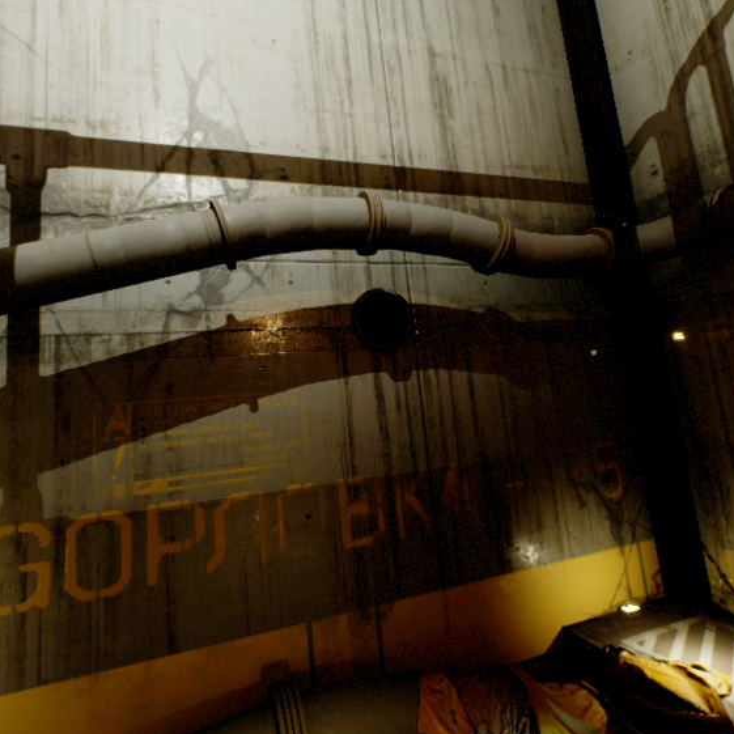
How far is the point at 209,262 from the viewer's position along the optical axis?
3714mm

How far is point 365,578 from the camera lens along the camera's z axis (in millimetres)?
4836

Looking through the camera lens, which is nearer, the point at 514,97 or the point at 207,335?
the point at 207,335

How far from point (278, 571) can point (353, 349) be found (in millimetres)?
2600

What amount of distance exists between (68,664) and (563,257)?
6.46 meters

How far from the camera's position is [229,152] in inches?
195

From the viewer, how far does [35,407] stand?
401 cm

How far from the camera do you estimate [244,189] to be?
496cm

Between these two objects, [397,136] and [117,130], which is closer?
[117,130]

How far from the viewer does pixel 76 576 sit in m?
3.96

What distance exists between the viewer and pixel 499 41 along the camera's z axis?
6584 millimetres

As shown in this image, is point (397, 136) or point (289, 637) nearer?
point (289, 637)

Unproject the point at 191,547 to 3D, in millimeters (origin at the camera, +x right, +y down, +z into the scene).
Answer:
(-1809, 1851, 4306)

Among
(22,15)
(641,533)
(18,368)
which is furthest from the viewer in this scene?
(641,533)

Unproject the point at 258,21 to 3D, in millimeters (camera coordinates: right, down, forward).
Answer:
(-1432, -4536, 5300)

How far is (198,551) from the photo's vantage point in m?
4.32

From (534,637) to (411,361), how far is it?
377cm

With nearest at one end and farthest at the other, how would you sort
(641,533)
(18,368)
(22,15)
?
1. (18,368)
2. (22,15)
3. (641,533)

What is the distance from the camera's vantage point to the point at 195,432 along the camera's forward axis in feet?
14.6

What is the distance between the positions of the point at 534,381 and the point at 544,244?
2.01m

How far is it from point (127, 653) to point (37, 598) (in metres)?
0.98

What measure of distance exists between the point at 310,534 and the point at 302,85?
5622mm

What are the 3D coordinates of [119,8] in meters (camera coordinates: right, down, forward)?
(-2.95, -4.27, 4.75)
